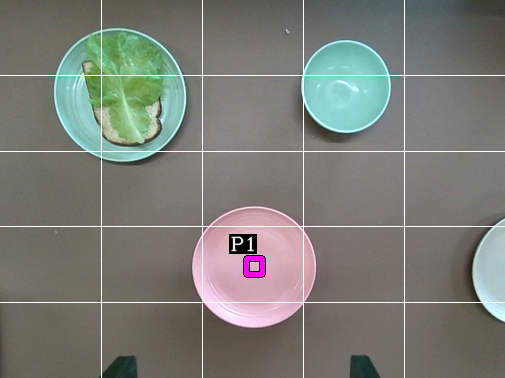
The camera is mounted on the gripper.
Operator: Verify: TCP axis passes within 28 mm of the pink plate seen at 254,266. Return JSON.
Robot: {"estimate": false}
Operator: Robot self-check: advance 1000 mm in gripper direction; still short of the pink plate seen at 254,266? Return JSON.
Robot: {"estimate": false}
